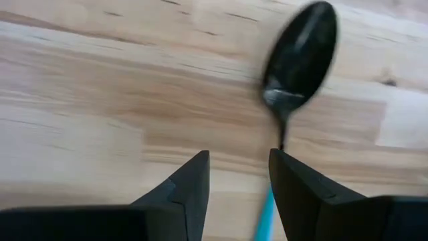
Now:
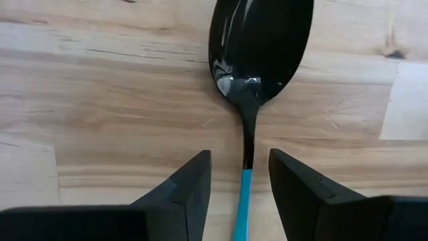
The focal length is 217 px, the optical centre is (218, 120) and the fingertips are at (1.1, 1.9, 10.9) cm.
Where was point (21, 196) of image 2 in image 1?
[117, 165]
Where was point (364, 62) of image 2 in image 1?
[367, 86]
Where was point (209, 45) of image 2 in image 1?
[265, 67]
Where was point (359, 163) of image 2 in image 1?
[359, 161]
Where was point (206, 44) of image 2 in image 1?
[259, 66]
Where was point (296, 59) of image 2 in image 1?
[319, 80]
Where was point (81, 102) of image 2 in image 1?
[169, 100]
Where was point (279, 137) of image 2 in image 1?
[301, 137]
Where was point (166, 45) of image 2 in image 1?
[231, 65]
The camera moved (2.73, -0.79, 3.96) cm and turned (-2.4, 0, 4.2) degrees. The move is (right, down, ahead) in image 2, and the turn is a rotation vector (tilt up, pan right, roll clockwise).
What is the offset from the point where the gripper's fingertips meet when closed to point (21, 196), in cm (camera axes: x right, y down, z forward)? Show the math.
Same point in image 1: (117, 165)
Lens distortion: small
Without the rotation = (117, 165) rotated by (2.4, 0, -4.2) degrees = (121, 163)
Disparity in x = 121 - 21 = 100 px
Pixels from centre = 121 - 218 = -97 px
Depth = (focal length · move right - pixels from centre · move ahead) / disparity = (217 · 2.73 - (-97) · 3.96) / 100 = (592.41 - (-384.12)) / 100 = 976.53 / 100 = 9.8 cm
Right of the camera = (x - centre x) · depth / focal length = (21 - 218) · 9.8 / 217 = -8.9 cm
Down from the camera = (y - centre y) · depth / focal length = (196 - 120) · 9.8 / 217 = 3.4 cm
Offset = (right, down, depth) - fingertips = (-8.9, 3.4, 9.8) - (1.1, 1.9, 10.9) = (-10.0, 1.5, -1.1) cm
Between the fingers? no
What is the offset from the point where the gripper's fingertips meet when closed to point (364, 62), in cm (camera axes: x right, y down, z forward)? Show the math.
Same point in image 1: (367, 86)
Lens distortion: small
Without the rotation = (367, 86) rotated by (2.4, 0, -4.2) degrees = (365, 66)
Disparity in y = 66 - 62 = 4 px, too small to triangulate
Estimated depth ≈ 10.9 cm
Right of the camera = (x - centre x) · depth / focal length = (364 - 218) · 10.9 / 217 = 7.3 cm
Down from the camera = (y - centre y) · depth / focal length = (62 - 120) · 10.9 / 217 = -2.9 cm
Offset = (right, down, depth) - fingertips = (7.3, -2.9, 10.9) - (1.1, 1.9, 10.9) = (6.2, -4.8, 0.0) cm
Between the fingers? no
